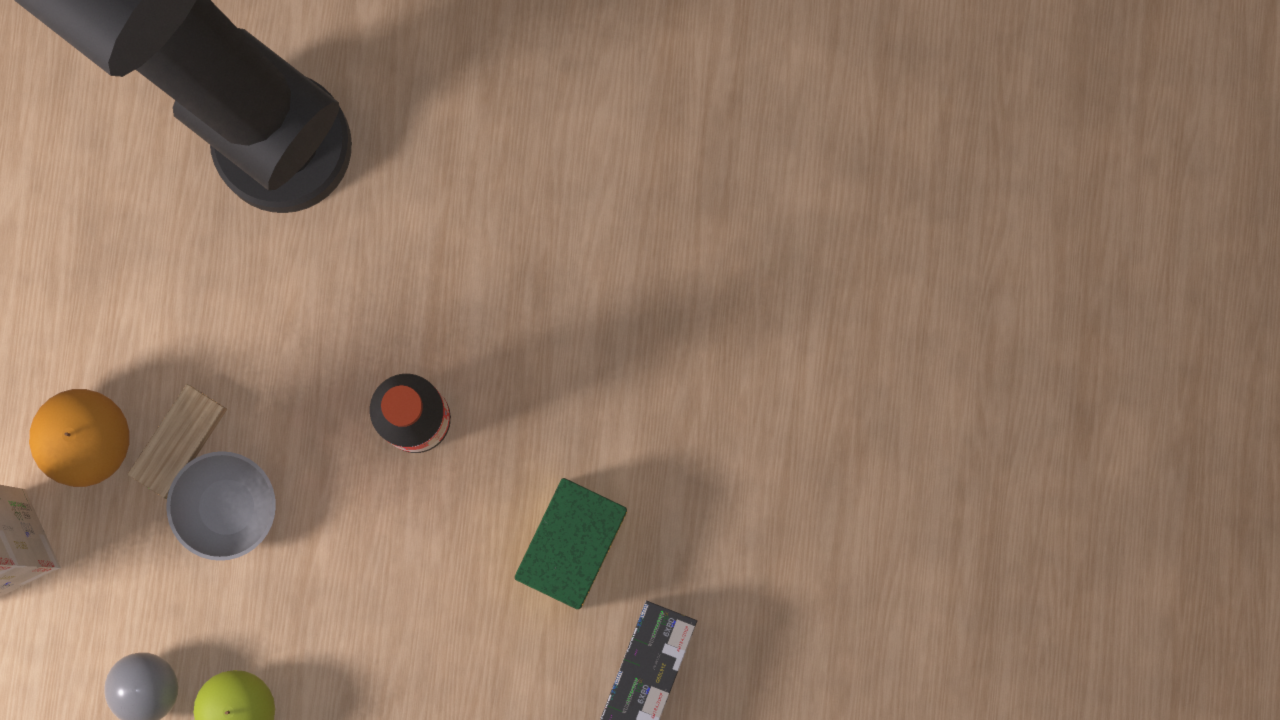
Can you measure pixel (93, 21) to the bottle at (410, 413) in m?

0.57

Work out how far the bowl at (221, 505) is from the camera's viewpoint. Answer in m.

1.90

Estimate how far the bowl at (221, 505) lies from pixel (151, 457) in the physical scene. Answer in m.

0.07

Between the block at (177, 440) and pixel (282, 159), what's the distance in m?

0.27

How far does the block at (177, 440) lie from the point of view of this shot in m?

1.89

